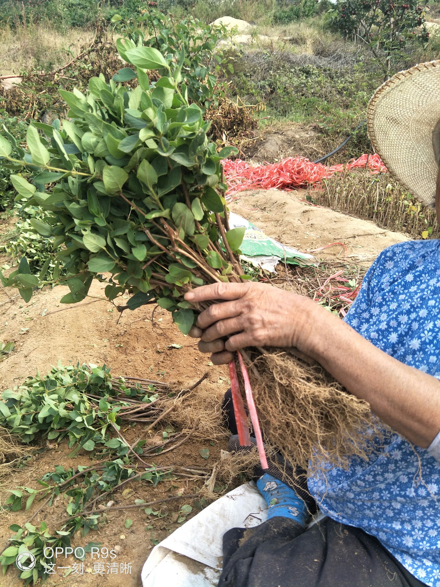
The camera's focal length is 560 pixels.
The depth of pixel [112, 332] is 2.00m.
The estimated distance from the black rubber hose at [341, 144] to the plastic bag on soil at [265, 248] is 2.22m.
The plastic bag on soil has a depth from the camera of 2.44m.
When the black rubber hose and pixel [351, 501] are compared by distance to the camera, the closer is pixel [351, 501].
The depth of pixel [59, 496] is 1.49m.
